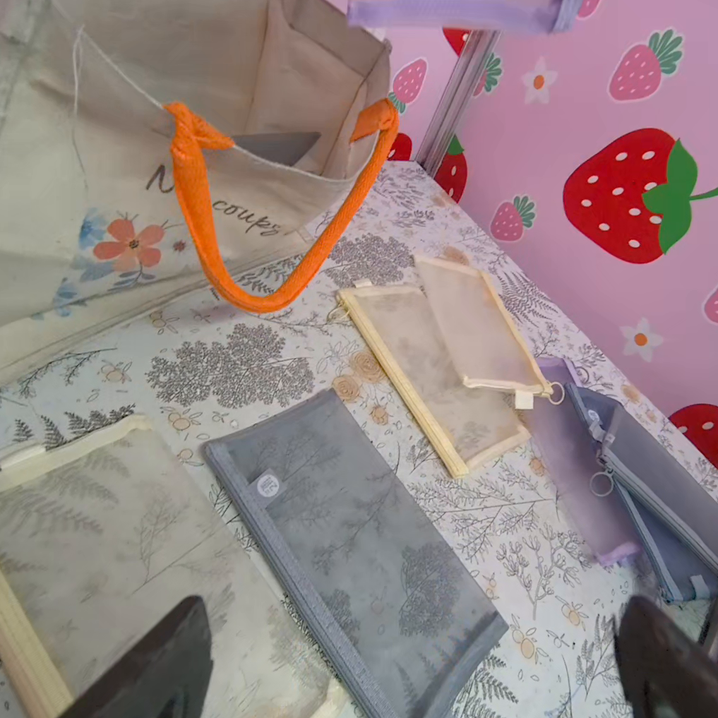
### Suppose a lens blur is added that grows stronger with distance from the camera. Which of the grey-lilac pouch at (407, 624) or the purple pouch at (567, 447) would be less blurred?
the grey-lilac pouch

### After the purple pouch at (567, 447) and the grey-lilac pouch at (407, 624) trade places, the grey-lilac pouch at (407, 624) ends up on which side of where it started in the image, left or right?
right

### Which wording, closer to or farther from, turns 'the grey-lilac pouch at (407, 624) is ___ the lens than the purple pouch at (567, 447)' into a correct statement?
closer to

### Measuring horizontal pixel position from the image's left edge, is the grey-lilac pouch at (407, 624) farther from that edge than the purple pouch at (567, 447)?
no

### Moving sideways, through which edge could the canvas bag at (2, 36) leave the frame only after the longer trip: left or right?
right

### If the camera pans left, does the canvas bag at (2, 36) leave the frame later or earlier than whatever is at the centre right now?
later

